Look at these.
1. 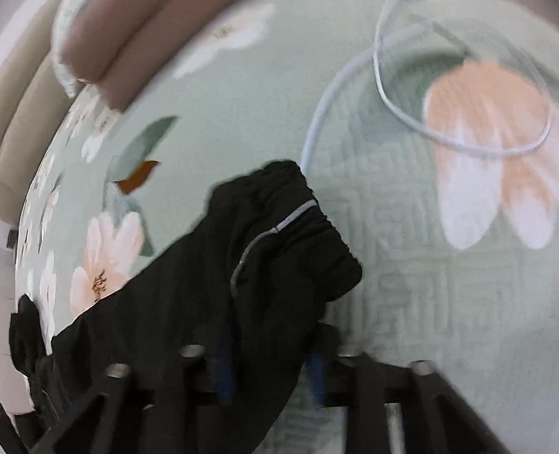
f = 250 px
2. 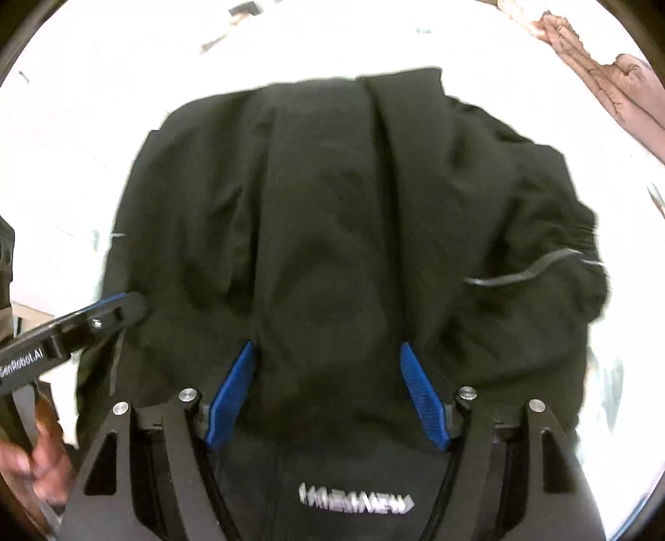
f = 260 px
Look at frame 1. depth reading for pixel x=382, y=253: 12.7 cm.
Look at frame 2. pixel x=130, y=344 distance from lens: 14.4 cm.
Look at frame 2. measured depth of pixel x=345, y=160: 14.3 cm.
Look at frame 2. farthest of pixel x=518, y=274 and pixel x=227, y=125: Pixel x=227, y=125.
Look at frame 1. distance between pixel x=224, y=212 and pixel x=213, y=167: 8.9 cm.
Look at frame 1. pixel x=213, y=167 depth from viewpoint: 20.3 cm.
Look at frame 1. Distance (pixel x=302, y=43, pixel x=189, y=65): 19.6 cm.
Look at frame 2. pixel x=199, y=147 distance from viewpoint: 16.5 cm.
